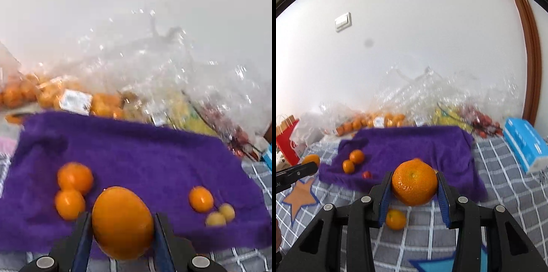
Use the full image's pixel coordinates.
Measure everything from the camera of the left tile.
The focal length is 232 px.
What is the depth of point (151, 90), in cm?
43.5
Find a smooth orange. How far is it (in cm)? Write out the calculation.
Location: (121, 221)
Edge pixels: (92, 222), (153, 222)
Span in the image = 153 - 92 = 61 px
Physical span ≈ 3.0 cm
Depth = focal length · physical span / span in the image = 232 · 3.0 / 61 = 11.4 cm
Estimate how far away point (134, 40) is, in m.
0.394
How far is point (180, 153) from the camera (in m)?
0.401
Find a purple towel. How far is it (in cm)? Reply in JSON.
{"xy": [145, 155], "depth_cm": 37.0}
